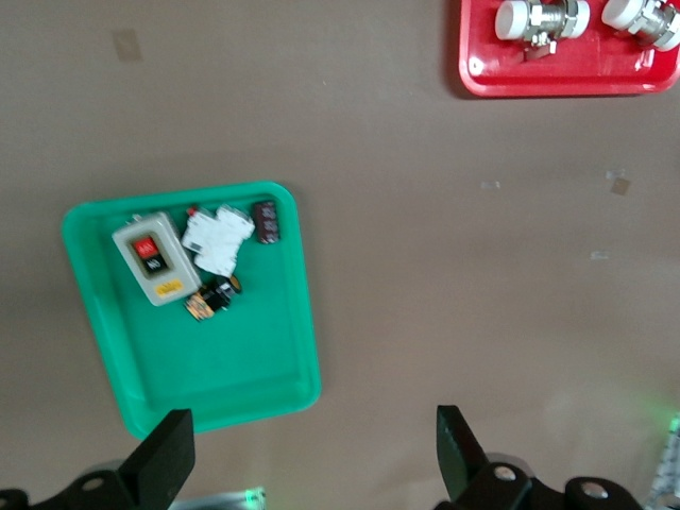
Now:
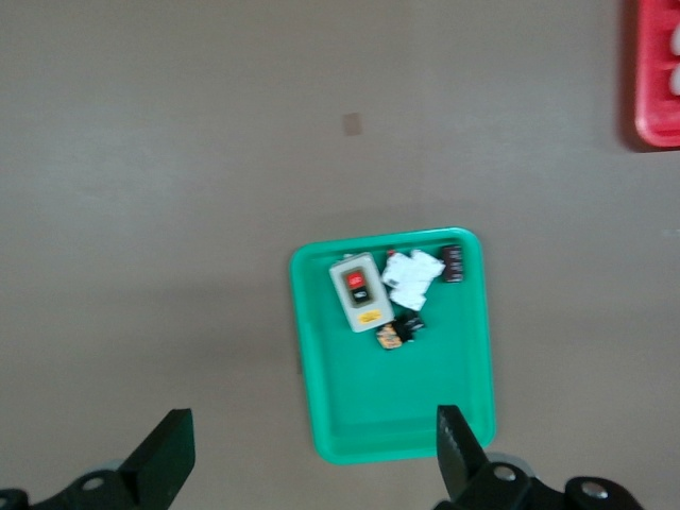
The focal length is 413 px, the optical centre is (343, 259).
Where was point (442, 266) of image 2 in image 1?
[252, 226]
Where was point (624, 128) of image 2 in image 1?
[448, 71]
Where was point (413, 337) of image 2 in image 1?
[228, 303]
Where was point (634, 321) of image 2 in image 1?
[453, 272]
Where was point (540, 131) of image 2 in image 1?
[361, 69]
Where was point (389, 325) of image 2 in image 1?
[197, 294]
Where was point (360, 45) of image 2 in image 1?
out of view
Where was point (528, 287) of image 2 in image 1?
[352, 243]
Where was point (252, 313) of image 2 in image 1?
[23, 288]
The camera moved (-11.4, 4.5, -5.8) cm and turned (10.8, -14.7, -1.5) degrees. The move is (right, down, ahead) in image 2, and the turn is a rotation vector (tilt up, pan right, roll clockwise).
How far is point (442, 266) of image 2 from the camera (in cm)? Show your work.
Same point in image 1: (252, 226)
Lens distortion: small
Corrected for the turn = (252, 226) rotated by (-10.8, 14.7, 1.5) degrees = (359, 303)
Parallax in x = 359 - 442 = -83 px
Pixels from centre = 359 - 343 = 16 px
Depth = (focal length · move right - pixels from centre · move ahead) / parallax = (413 · (-11.4) - 16 · (-5.8)) / (-83) = (-4708.2 - (-92.8)) / (-83) = -4615.4 / (-83) = 55.6 cm
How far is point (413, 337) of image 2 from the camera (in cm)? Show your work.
Same point in image 1: (228, 303)
Lens distortion: small
Corrected for the turn = (228, 303) rotated by (-10.8, 14.7, 1.5) degrees = (333, 380)
Parallax in x = 333 - 413 = -80 px
Pixels from centre = 333 - 343 = -10 px
Depth = (focal length · move right - pixels from centre · move ahead) / parallax = (413 · (-11.4) - (-10) · (-5.8)) / (-80) = (-4708.2 - 58) / (-80) = -4766.2 / (-80) = 59.6 cm
